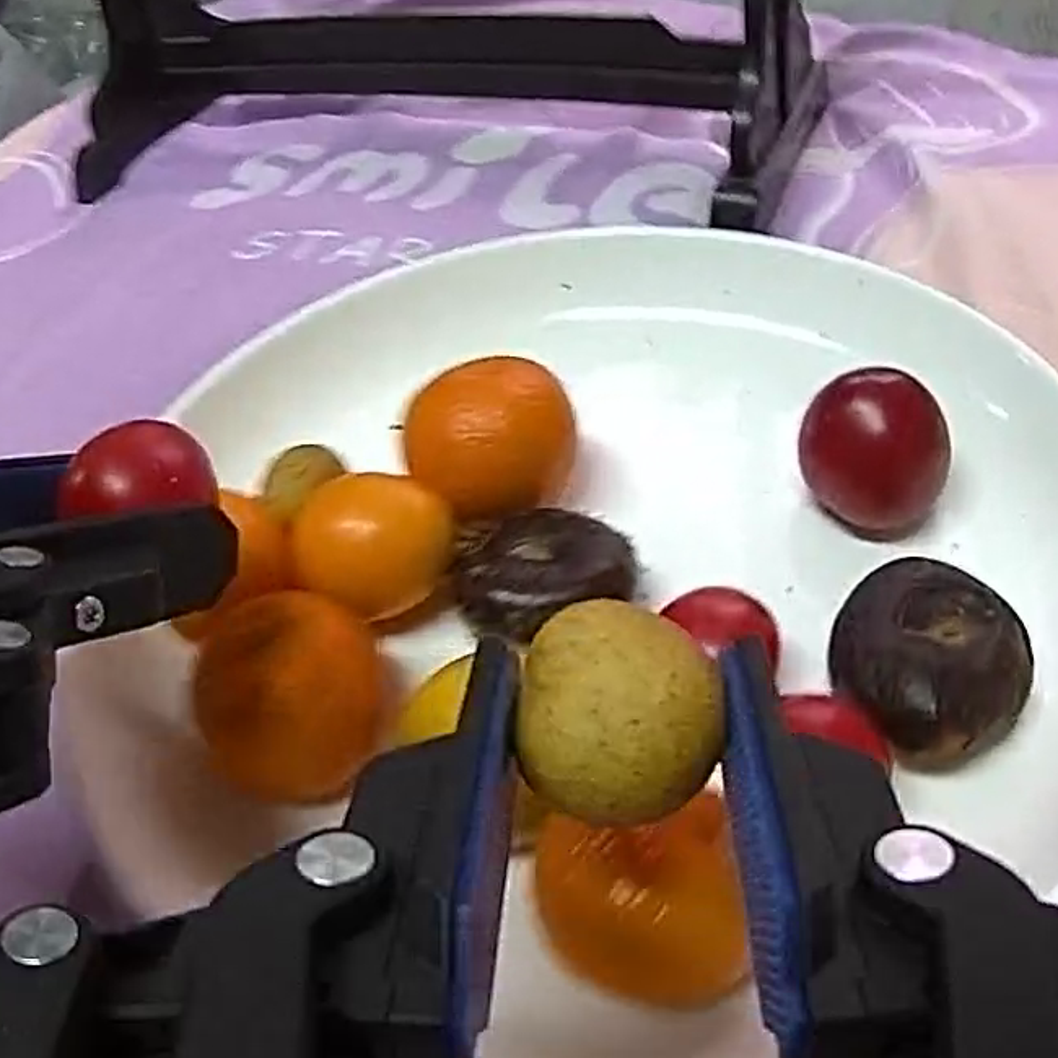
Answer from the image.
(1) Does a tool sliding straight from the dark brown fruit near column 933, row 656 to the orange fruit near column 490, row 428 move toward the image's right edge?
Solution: no
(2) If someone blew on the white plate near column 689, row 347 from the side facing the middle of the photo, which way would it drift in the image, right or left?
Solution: right
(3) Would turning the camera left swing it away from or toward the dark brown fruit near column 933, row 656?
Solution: away from
